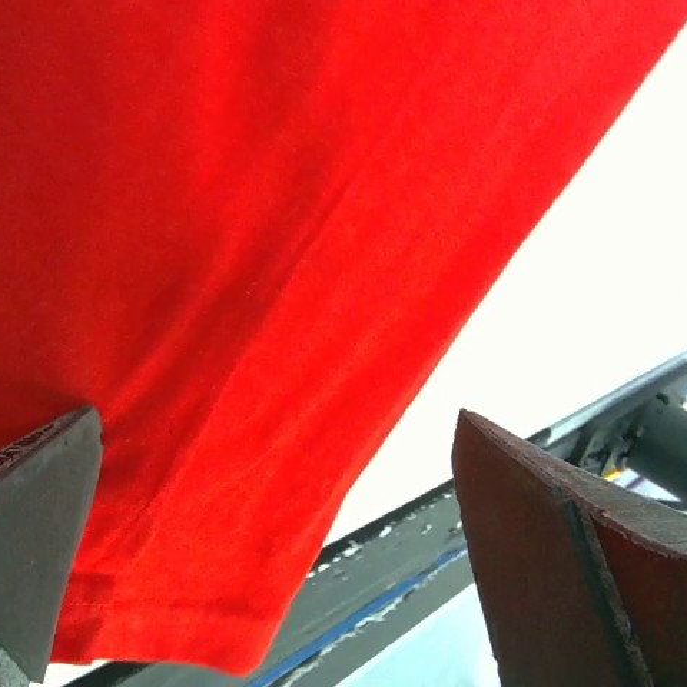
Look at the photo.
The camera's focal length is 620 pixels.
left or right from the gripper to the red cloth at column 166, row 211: Left.
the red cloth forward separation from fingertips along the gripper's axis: 2.8 cm.
